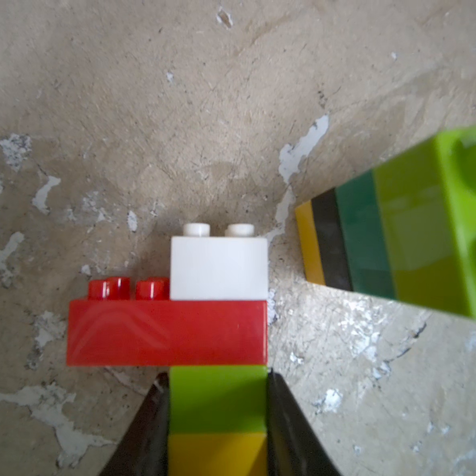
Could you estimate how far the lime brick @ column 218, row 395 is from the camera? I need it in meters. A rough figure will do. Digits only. 0.09
